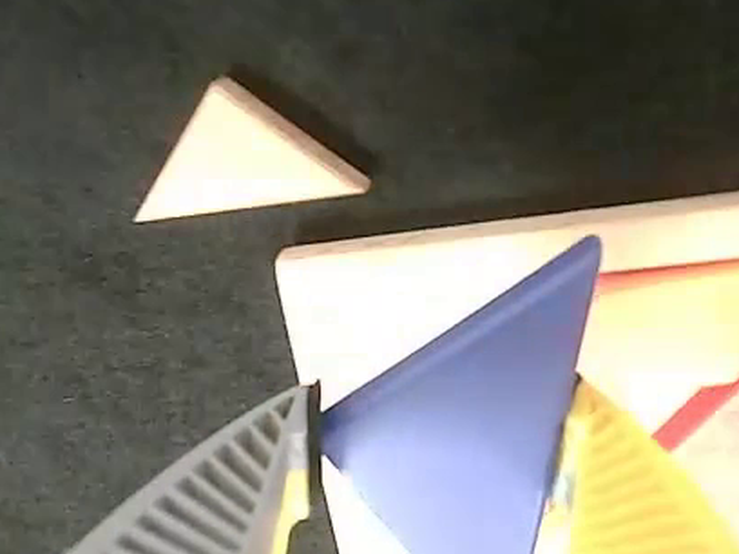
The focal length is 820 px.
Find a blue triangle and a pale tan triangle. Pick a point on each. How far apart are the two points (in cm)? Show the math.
Blue triangle: at (446, 440), depth: about 12.3 cm
Pale tan triangle: at (238, 158), depth: about 15.3 cm
Difference across the image: about 5.9 cm
Depth difference = 15.3 - 12.3 = 3.0 cm
Straight-line distance = sqrt(difference across the image^2 + depth difference^2) = sqrt(5.9^2 + 3.0^2) = 6.6 cm
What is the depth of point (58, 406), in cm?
18.7
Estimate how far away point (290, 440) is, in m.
0.113
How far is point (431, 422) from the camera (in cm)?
12.1
